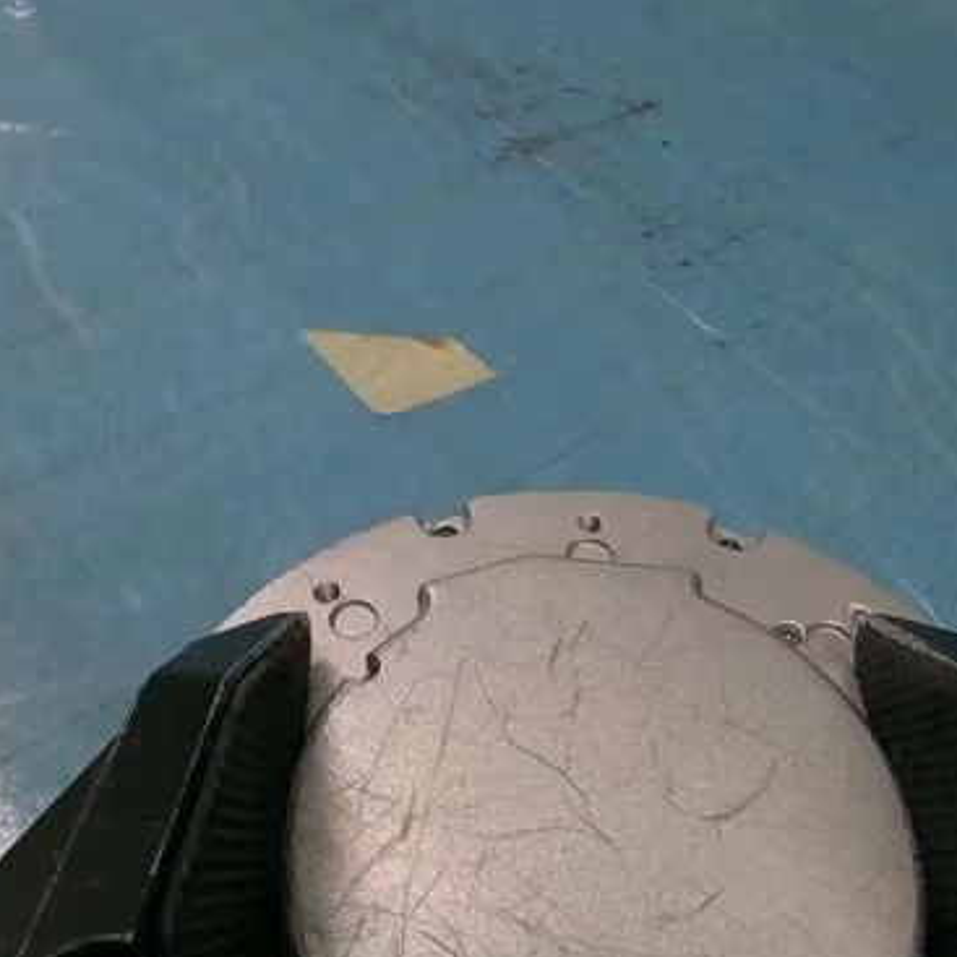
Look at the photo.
How long is the small pale scrap, as best you can tell?
1) 54 mm 2) 13 mm 3) 27 mm 4) 7 mm

3

